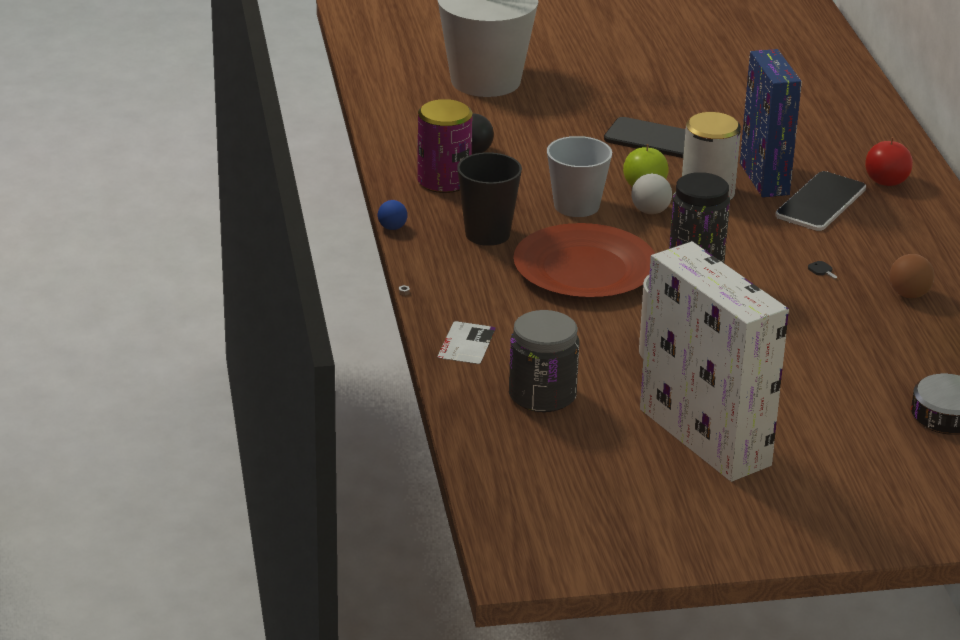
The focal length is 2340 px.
> Which is at less depth: pixel (95, 163) or the ball at (651, 194)? Tell me briefly.
The ball at (651, 194).
> Give me the depth of the can at (442, 143). Tell me briefly.
Its depth is about 317 cm.
> the depth at the cup at (578, 174)? Tell me briefly.
Close to 312 cm.
> What depth would a depth sensor at the camera report for the box at (770, 122)? Tell me briefly.
It's about 316 cm away.
> Range to pixel (725, 157)? Tell me briefly.
It's about 316 cm away.
> Along the optical axis, what's the offset from pixel (933, 560) to pixel (469, 59)? Tell me briefly.
Pixel (469, 59) is 88 cm farther back.
> Compute the depth of pixel (842, 186) in camera coordinates. Tell me briefly.
Its depth is about 324 cm.
